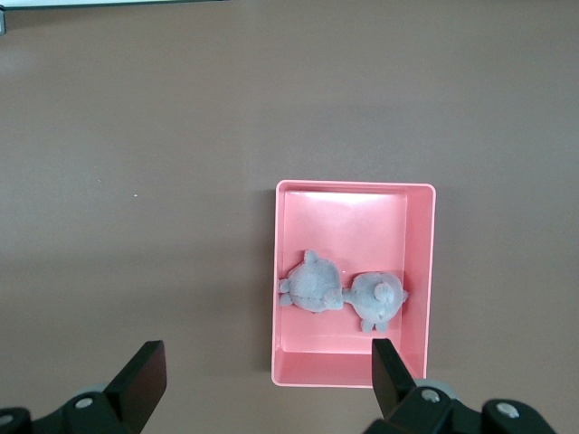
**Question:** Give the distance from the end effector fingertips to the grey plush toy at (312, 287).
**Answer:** 0.411 m

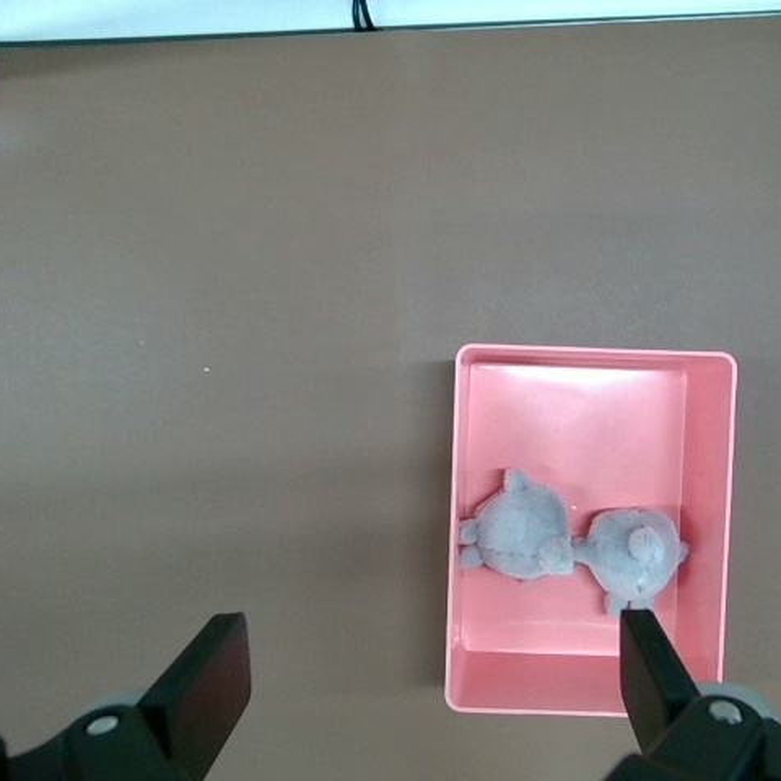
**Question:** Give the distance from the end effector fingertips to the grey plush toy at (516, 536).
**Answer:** 0.421 m

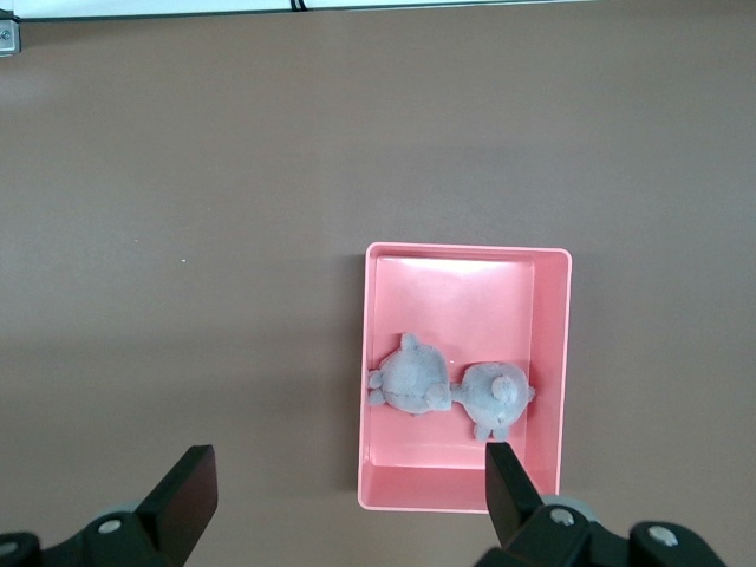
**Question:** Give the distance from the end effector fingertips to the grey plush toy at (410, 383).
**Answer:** 0.417 m

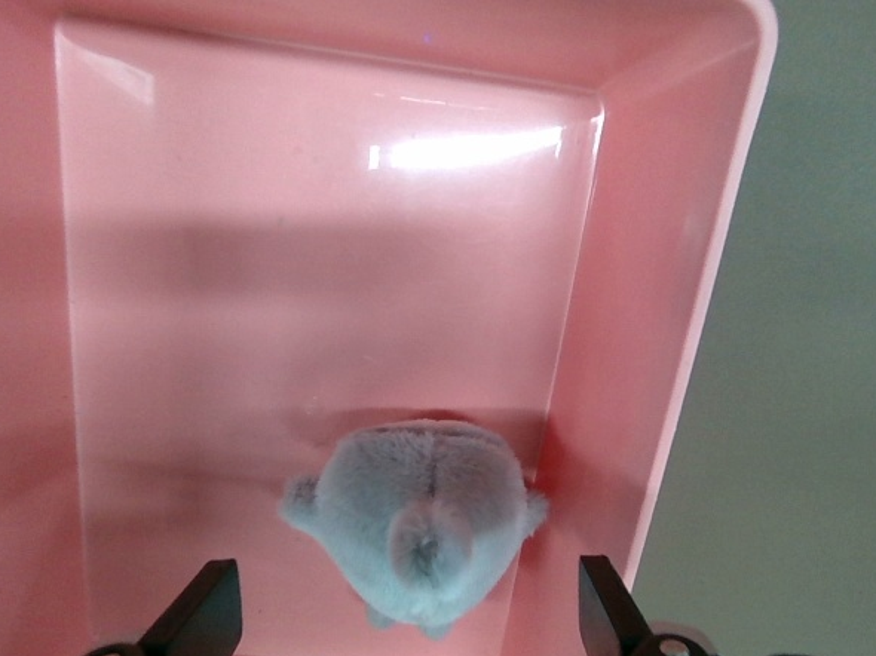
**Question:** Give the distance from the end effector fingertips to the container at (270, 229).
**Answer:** 0.151 m

